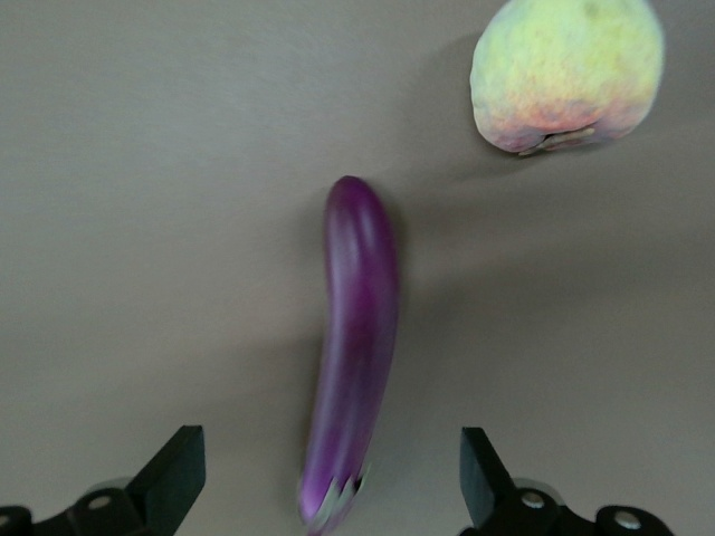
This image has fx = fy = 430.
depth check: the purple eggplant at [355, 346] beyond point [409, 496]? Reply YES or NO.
NO

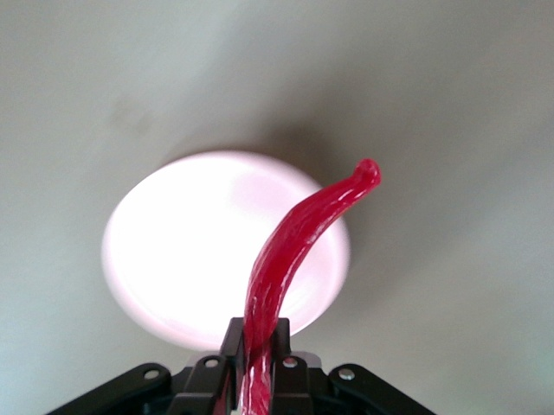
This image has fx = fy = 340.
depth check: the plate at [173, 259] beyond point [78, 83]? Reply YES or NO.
YES

